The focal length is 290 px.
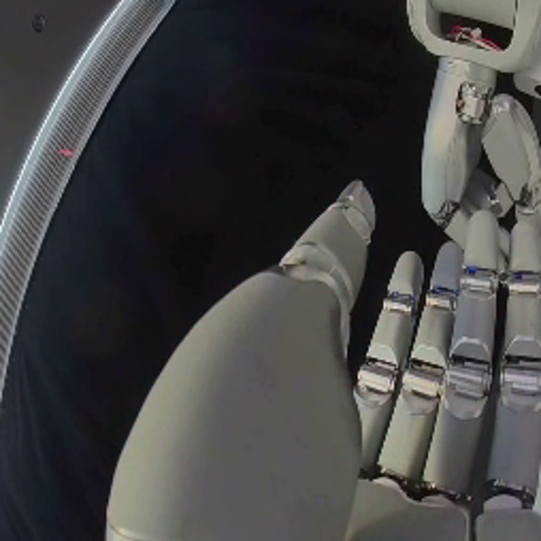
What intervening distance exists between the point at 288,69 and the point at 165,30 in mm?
797

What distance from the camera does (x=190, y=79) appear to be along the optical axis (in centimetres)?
97.4

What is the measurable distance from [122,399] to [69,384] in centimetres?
27.4

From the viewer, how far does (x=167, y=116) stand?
3.151ft

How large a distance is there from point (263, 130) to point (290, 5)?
0.491 meters

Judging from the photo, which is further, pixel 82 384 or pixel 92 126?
pixel 92 126

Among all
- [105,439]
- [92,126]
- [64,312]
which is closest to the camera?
[105,439]

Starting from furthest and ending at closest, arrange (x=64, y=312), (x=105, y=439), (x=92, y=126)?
(x=92, y=126) > (x=64, y=312) > (x=105, y=439)

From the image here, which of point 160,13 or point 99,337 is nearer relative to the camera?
point 99,337

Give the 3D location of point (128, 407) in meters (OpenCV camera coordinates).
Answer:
(-0.389, 0.282, 0.705)

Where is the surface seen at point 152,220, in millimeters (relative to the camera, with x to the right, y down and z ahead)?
(-354, -123, 843)

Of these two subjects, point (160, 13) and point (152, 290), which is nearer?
point (152, 290)

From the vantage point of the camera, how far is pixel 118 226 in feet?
2.952

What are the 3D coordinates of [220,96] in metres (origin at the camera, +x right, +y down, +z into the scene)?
(-0.168, -0.444, 0.882)

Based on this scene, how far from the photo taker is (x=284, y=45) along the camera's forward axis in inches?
33.50

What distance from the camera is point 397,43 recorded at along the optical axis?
710 mm

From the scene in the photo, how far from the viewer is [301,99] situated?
762mm

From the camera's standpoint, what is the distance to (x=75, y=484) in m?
0.702

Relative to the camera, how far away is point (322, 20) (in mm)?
832

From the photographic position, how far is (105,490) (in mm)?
662

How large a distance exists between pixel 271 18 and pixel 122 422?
1.138 metres

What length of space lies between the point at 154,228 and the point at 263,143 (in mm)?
366

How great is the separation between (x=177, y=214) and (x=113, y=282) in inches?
10.60
